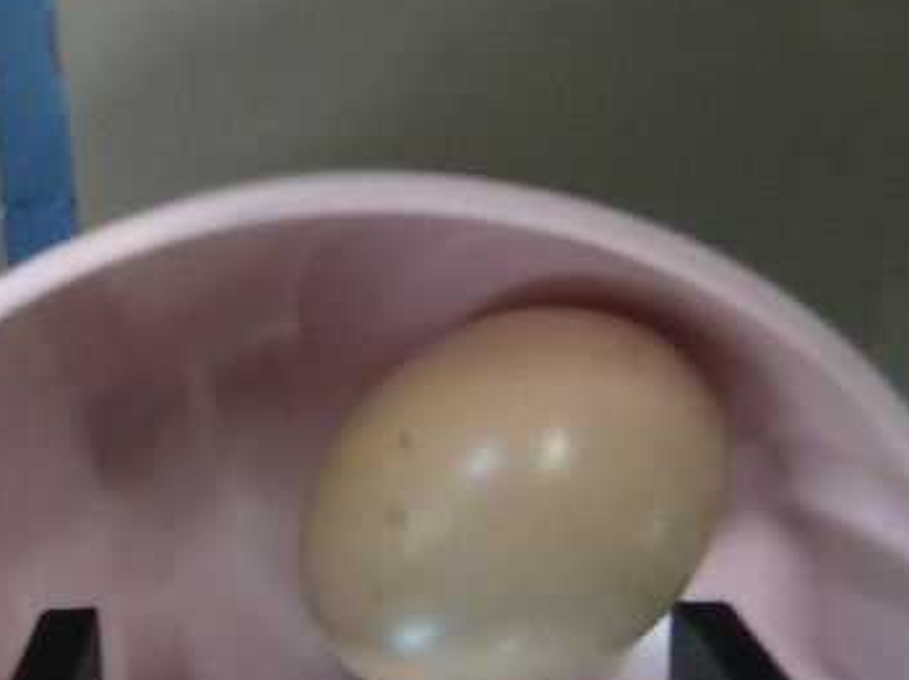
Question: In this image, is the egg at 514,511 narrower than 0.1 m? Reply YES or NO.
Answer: YES

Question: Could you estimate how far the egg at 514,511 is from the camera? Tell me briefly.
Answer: The egg at 514,511 has a depth from the camera of 0.138 m.

